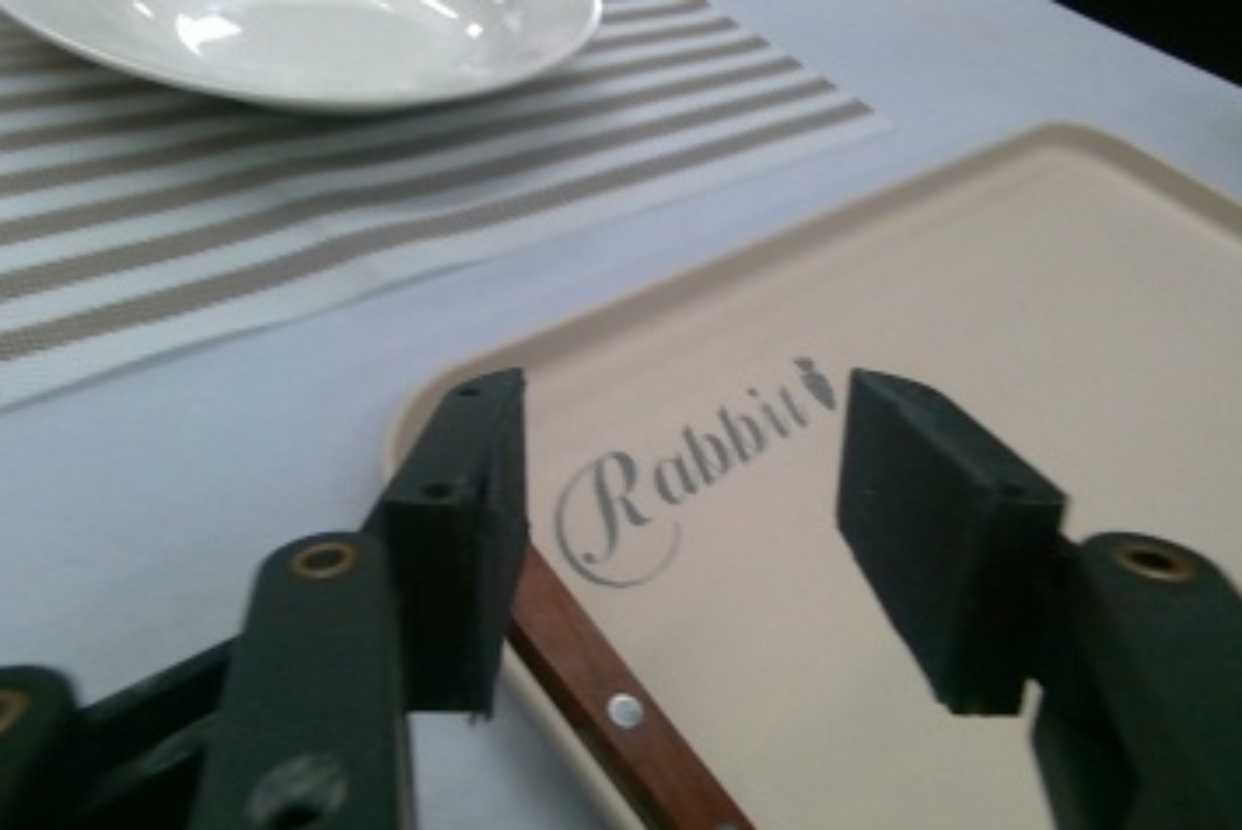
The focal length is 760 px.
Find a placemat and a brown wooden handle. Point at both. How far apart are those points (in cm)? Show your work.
Placemat: at (117, 218), depth ≈ 21.6 cm
Brown wooden handle: at (673, 793), depth ≈ 12.9 cm
Gap across the image ≈ 19.5 cm
Depth gap = 21.6 − 12.9 = 8.7 cm
Total distance = √(gap across the image² + depth gap²) = √(19.5² + 8.7²) = 21.4 cm
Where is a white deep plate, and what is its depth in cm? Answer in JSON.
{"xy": [292, 54], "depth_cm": 28.4}
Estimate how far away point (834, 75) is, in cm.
38.0
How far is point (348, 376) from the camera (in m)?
0.195
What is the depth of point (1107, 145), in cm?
35.6
